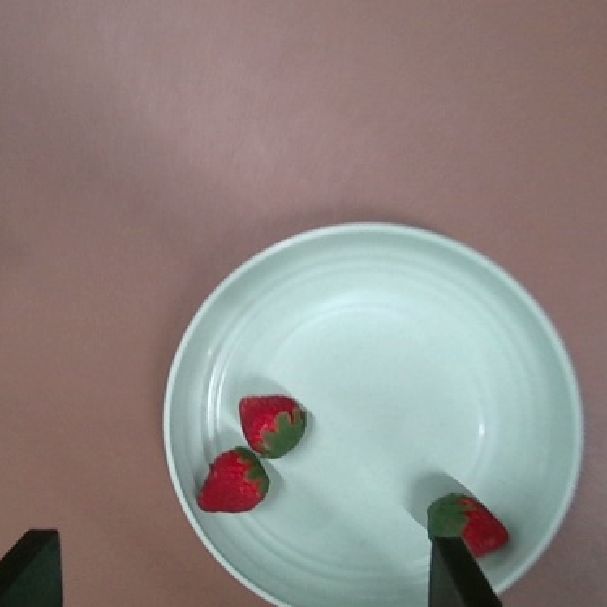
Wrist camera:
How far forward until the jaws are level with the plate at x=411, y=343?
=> Roughly 0.153 metres
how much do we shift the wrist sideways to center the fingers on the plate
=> 0.072 metres right
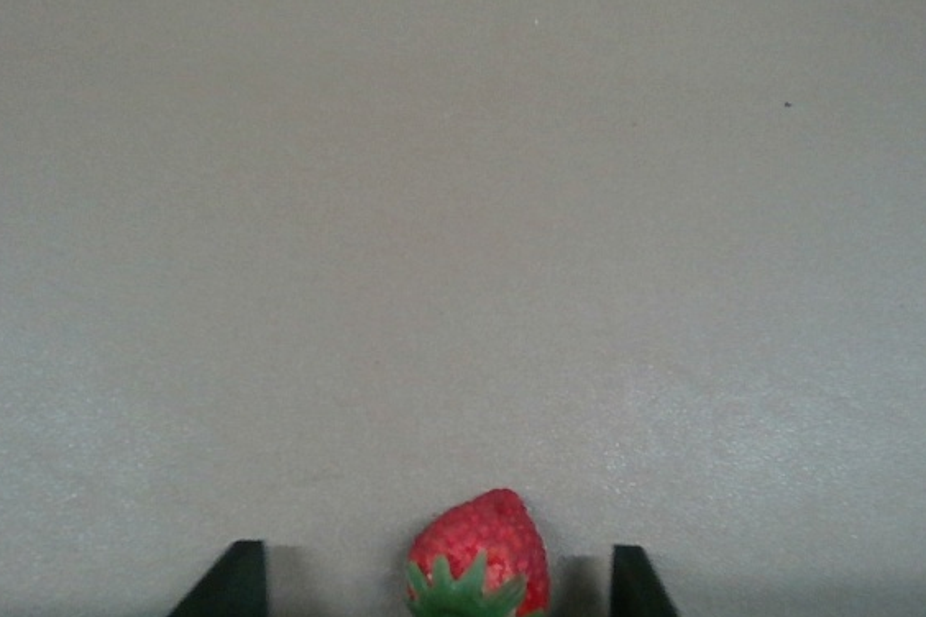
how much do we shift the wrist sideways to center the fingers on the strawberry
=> 0.010 metres right
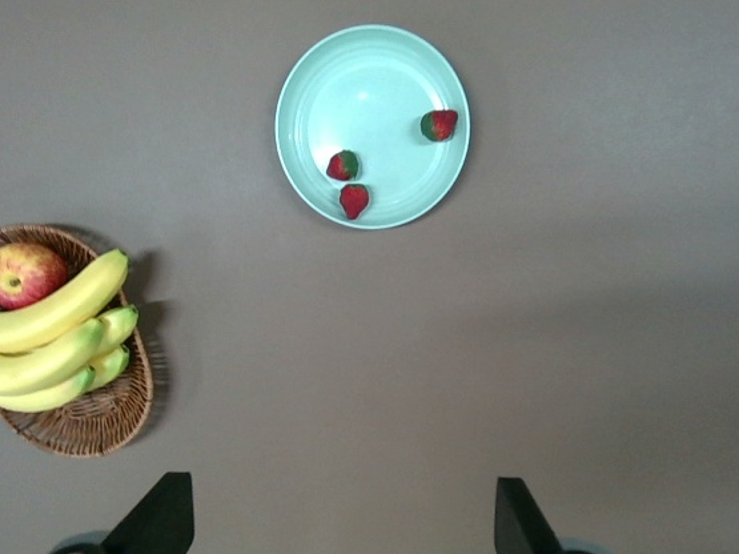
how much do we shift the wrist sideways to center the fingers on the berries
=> 0.072 metres right
